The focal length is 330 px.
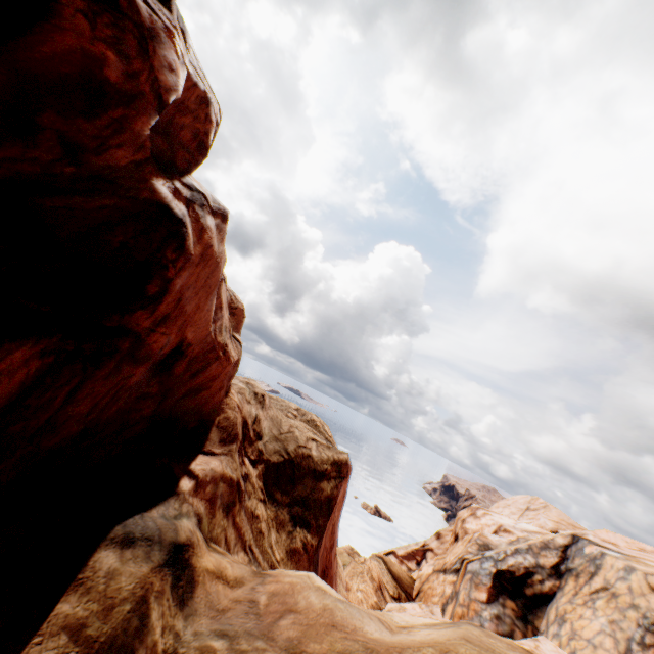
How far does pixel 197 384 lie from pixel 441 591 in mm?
28326

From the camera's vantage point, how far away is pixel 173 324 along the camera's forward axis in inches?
277

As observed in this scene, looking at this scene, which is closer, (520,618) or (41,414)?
(41,414)

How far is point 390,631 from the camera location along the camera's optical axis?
19.4 feet

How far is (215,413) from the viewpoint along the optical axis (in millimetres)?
10398

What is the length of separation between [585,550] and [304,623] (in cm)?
2364

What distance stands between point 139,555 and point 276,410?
1117 cm

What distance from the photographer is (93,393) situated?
562 cm

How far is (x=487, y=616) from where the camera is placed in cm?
1973

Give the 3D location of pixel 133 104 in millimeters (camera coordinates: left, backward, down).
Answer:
(2799, -4727, -3213)

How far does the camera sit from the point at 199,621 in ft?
17.1

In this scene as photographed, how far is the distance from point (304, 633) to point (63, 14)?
28.5ft

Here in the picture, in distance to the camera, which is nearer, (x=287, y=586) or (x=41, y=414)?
(x=41, y=414)

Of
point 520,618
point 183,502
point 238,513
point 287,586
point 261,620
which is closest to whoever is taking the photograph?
point 261,620

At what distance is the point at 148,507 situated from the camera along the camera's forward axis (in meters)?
6.32

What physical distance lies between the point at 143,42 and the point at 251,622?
29.3 feet

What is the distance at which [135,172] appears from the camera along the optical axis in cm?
522

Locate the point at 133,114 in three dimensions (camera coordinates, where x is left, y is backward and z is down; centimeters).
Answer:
(284, -479, -311)

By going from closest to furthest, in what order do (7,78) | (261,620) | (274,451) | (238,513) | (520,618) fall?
(7,78)
(261,620)
(238,513)
(274,451)
(520,618)

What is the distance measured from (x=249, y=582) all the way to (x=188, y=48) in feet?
37.6

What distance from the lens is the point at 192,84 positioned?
6.55 m

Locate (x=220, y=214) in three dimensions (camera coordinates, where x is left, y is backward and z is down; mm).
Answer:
(2653, -8125, -2806)

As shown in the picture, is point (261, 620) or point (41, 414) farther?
point (261, 620)
